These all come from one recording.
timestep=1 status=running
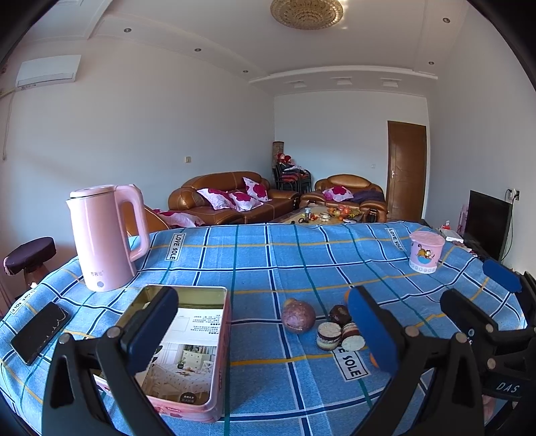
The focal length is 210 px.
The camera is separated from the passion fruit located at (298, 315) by 0.25m.
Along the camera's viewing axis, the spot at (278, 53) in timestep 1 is 2.36m out.
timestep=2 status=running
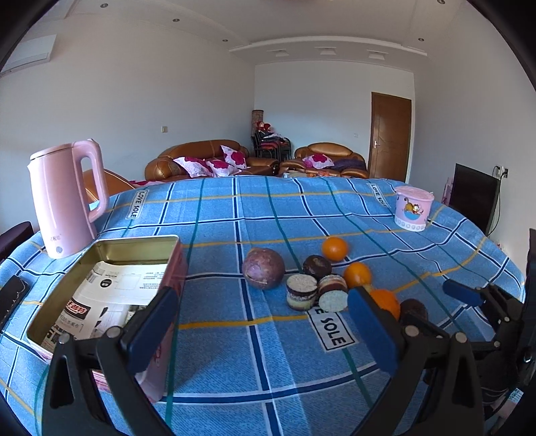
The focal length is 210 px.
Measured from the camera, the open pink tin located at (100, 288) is 0.20m away.
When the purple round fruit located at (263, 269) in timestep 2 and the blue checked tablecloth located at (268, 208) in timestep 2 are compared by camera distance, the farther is the blue checked tablecloth.
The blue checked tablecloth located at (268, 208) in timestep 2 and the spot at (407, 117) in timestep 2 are 4.46m apart.
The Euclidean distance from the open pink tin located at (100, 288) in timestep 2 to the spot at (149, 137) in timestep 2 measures 2.64m.
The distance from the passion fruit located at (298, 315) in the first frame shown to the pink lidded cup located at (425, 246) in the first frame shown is 0.37m.
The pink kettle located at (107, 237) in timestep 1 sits 0.33m from the camera.
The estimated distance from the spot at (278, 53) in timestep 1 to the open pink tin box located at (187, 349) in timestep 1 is 3.65m.
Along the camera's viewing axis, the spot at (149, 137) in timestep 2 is 2.16m out.
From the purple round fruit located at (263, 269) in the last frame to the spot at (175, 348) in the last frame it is 0.12m.
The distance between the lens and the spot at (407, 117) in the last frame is 2.92m.
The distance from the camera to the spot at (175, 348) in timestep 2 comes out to 0.15m.
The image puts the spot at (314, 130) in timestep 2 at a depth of 3.83m.
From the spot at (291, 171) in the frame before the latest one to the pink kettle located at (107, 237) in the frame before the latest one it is 3.97m.
